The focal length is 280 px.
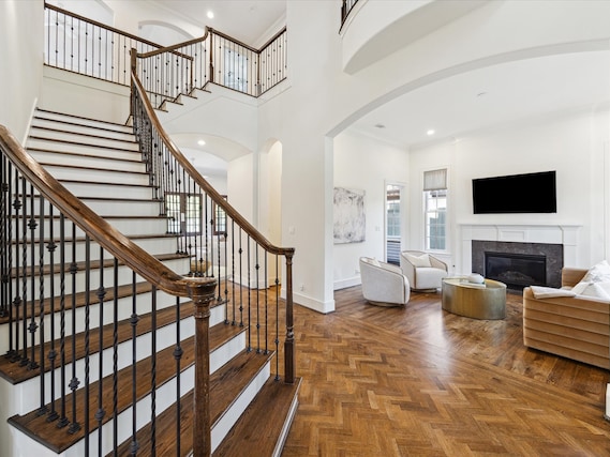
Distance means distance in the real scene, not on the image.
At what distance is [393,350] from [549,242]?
14.5ft

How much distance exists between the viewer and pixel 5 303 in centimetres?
145

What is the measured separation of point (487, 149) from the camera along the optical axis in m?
6.06

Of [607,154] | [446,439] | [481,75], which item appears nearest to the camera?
[446,439]

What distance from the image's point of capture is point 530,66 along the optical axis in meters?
3.61

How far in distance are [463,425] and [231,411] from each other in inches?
61.3

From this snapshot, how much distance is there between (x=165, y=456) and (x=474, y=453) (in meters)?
1.72

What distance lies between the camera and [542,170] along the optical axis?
17.6ft

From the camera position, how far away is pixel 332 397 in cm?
216

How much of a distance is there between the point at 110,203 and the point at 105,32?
5.86m

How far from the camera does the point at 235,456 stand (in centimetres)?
139

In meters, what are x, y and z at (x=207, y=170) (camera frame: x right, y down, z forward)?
(-3.80, -2.25, 10.64)

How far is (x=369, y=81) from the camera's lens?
3382 mm

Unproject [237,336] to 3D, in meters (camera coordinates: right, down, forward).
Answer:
(-0.51, 0.82, 2.08)

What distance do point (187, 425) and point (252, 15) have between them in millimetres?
8329

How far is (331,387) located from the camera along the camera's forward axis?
2.28 metres

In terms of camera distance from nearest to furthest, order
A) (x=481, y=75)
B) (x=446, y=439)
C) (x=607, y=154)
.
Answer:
1. (x=446, y=439)
2. (x=481, y=75)
3. (x=607, y=154)

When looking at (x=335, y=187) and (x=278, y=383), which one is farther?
(x=335, y=187)

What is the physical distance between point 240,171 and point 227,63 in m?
3.97

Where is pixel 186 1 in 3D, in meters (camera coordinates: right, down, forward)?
(-2.77, -5.28, 6.37)

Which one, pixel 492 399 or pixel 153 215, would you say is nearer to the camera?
pixel 492 399

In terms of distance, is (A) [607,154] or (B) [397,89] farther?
(A) [607,154]

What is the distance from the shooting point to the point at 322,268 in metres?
4.13
